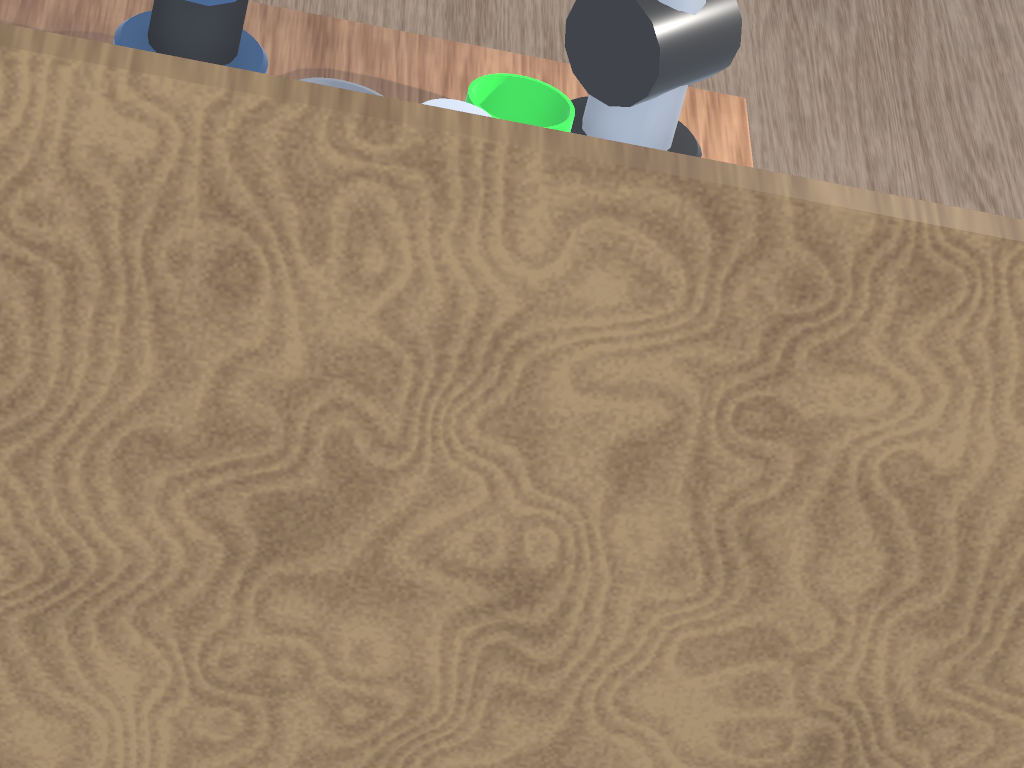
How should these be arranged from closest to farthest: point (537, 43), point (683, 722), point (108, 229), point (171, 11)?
point (108, 229) → point (683, 722) → point (171, 11) → point (537, 43)

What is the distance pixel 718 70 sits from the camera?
2.709 m

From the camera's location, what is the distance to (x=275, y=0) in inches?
191.26

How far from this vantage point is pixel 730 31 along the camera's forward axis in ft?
8.824

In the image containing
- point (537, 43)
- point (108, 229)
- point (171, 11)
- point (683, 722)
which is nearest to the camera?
point (108, 229)

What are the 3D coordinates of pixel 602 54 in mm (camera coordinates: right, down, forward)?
(62, -227, 2667)

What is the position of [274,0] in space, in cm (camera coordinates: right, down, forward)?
(-29.8, -48.1, 485.7)

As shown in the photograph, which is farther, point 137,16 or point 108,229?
point 137,16

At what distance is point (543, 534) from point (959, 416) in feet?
0.643

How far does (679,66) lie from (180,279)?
101.4 cm

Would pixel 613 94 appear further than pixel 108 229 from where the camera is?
Yes

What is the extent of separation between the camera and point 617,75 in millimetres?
2663

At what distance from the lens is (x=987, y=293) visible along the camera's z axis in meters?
1.695

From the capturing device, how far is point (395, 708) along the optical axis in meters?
1.816

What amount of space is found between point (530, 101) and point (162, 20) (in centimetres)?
26.6

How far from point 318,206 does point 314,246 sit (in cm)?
2.0

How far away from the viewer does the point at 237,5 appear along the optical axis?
2665 mm

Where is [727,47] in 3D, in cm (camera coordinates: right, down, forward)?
(15.0, -23.4, 269.2)

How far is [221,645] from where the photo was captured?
5.894ft

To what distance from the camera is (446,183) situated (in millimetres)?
1664

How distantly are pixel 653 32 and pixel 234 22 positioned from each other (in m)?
0.291

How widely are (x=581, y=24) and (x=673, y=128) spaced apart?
105 millimetres

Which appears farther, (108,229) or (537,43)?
(537,43)
